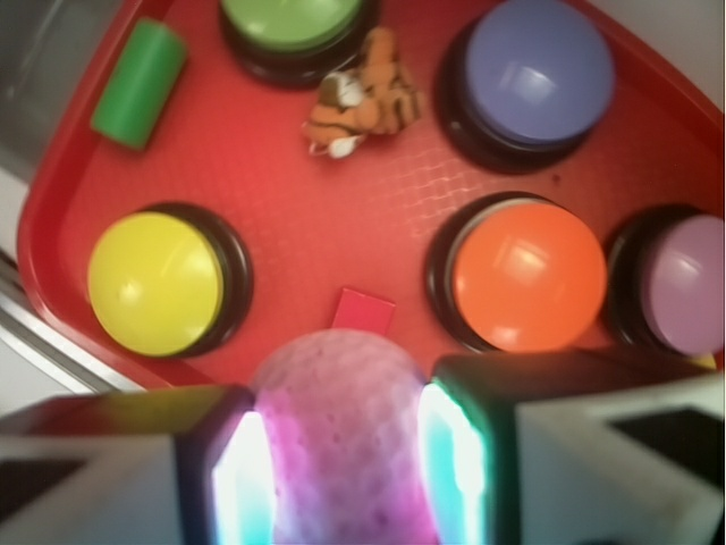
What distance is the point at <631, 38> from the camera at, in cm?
Roughly 17.6 centimeters
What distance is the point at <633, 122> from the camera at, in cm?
Roughly 18.8 centimeters
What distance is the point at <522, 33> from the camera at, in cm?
Roughly 15.8 centimeters
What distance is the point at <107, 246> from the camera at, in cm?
Roughly 17.6 centimeters
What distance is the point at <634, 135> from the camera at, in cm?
Roughly 18.8 centimeters
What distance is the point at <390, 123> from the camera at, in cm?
Roughly 16.6 centimeters
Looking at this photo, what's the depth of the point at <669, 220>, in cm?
Roughly 17.0 centimeters
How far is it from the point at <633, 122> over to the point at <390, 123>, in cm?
Roughly 13.8 centimeters
